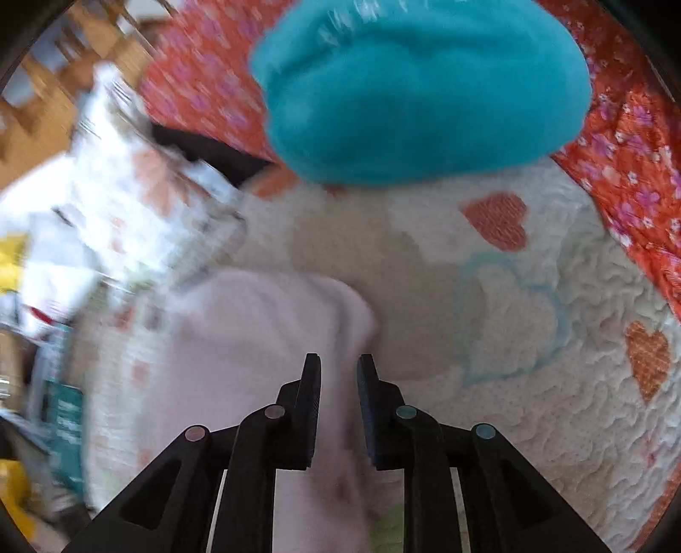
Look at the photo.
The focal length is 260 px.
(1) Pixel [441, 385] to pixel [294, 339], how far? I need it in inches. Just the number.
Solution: 4.4
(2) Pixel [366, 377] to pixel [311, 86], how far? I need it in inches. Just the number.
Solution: 9.1
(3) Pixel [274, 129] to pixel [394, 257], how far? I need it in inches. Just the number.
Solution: 7.2
